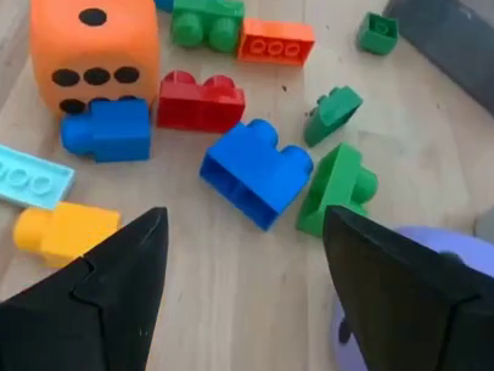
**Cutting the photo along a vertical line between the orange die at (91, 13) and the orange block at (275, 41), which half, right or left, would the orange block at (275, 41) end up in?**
right

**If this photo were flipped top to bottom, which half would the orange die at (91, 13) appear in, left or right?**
left

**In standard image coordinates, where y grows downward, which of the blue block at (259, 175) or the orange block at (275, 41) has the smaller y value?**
the orange block

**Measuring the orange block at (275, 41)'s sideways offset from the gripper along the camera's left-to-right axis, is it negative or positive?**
positive

